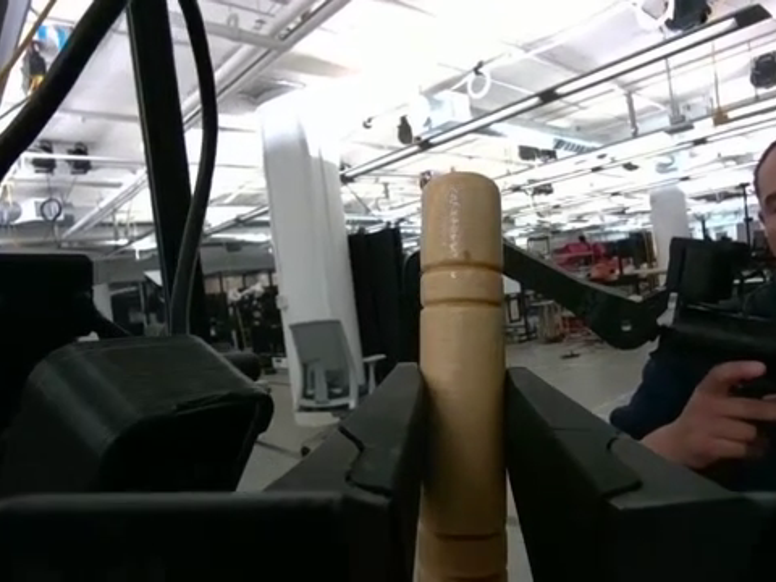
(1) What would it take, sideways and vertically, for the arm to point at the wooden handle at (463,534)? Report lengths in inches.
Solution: Left: 0.1 inches; down: 0.6 inches
